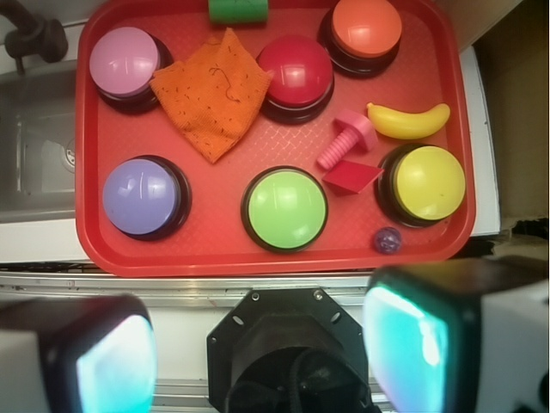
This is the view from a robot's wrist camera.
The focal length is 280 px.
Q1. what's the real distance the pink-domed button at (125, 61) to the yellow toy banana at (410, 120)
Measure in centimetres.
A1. 28.5 centimetres

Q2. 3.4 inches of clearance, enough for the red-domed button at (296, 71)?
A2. yep

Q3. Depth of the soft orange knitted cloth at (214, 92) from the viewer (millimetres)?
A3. 267 millimetres

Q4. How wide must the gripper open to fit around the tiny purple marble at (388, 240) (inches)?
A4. 1.1 inches

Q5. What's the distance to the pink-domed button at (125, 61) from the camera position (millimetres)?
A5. 262 millimetres

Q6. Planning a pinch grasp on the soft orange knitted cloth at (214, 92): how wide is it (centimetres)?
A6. 10.0 centimetres

